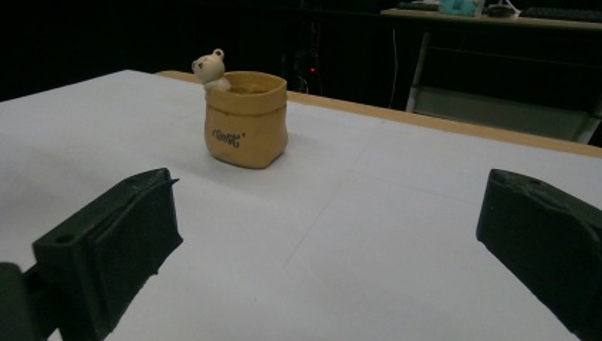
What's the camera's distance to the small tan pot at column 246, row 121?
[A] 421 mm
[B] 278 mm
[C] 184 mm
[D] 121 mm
B
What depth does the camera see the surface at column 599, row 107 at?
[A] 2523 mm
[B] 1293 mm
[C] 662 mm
B
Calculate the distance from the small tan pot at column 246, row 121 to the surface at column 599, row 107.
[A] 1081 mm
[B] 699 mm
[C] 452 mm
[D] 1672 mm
D
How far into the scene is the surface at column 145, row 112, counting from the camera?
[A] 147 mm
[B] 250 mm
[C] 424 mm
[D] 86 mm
C
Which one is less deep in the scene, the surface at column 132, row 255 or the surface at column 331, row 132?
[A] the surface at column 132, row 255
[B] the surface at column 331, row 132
A
